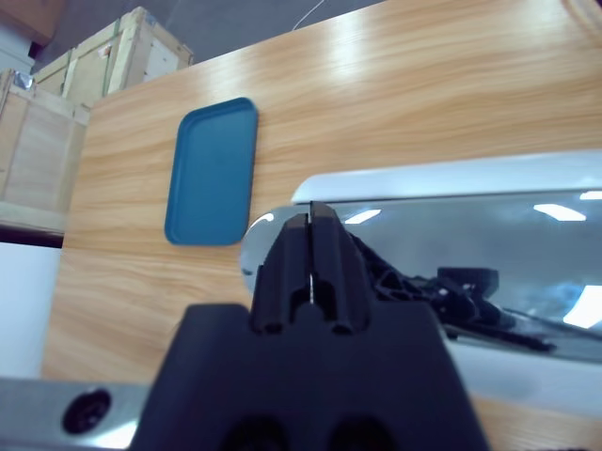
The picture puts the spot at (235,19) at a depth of 1593 mm.
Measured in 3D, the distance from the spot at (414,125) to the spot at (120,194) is 548 mm.
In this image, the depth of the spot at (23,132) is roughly 735 mm.
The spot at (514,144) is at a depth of 276 mm.
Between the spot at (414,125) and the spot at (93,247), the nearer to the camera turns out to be the spot at (414,125).
